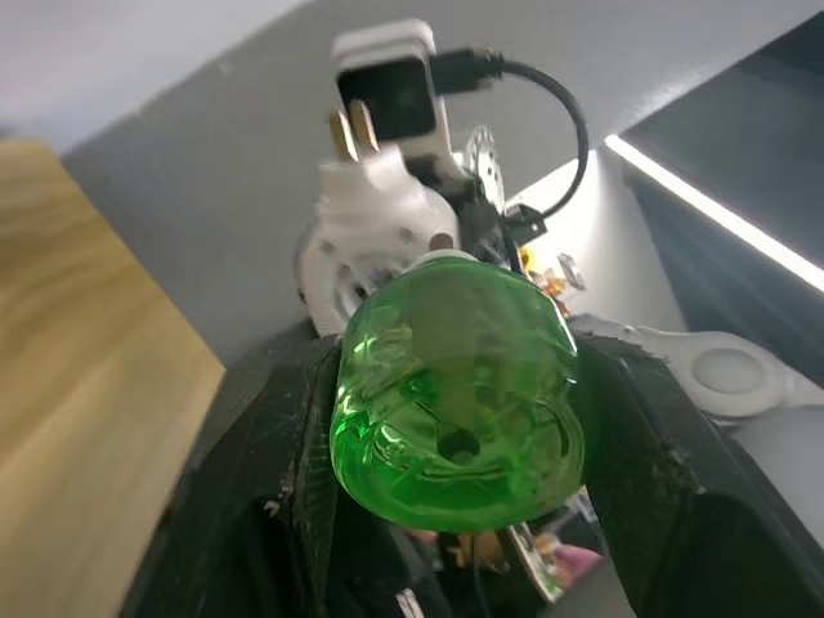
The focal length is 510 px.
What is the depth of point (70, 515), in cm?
29.8
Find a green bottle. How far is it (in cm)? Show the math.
Pixel: (458, 437)
Edges: (337, 391), (568, 391)
Size in pixels = 568 - 337 = 231 px
Real size ~ 3.7 cm
Depth = focal length * real size / size in pixels = 510 * 3.7 / 231 = 8.2 cm
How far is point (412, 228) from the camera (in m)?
0.16
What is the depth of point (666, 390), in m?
0.07
